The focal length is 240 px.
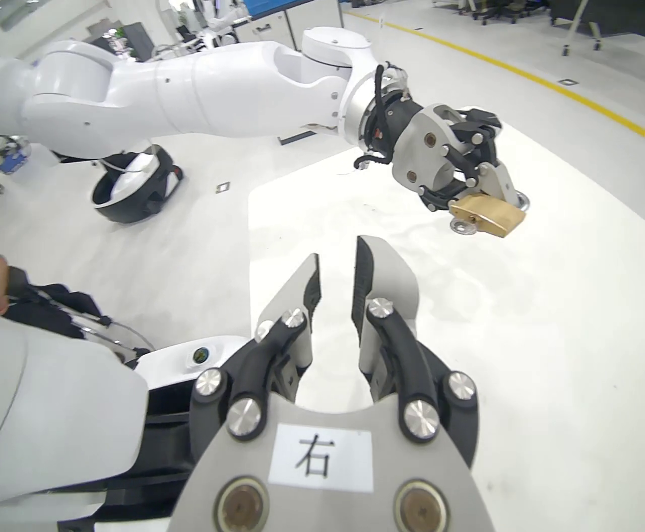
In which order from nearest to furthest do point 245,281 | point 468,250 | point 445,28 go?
1. point 468,250
2. point 245,281
3. point 445,28

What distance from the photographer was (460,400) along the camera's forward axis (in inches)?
2.67

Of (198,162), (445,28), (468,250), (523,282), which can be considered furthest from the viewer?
(445,28)

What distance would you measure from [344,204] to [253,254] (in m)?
0.21

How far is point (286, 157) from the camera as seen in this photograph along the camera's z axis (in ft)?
6.66

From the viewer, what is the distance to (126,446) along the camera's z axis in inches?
12.88

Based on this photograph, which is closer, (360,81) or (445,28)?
(360,81)

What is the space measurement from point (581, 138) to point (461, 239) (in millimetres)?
1873

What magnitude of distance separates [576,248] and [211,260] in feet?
5.36

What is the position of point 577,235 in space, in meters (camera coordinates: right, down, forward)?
(0.343, -0.027, 0.308)

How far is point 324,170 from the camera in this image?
568 millimetres

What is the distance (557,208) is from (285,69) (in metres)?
0.42

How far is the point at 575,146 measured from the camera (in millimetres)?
1358

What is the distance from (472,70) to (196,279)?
3.13 metres

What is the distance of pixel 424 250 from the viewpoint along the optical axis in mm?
366

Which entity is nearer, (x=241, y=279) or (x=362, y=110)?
(x=362, y=110)

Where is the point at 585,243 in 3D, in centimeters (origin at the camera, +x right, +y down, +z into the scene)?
(34.5, -1.6, 29.9)

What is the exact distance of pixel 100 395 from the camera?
308 mm

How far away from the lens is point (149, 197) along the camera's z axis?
2048 millimetres

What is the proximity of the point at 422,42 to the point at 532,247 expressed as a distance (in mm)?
4174

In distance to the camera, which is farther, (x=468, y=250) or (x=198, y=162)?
(x=198, y=162)

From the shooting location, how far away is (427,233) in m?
0.38

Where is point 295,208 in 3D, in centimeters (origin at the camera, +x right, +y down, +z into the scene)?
(-6.7, -10.2, 51.7)
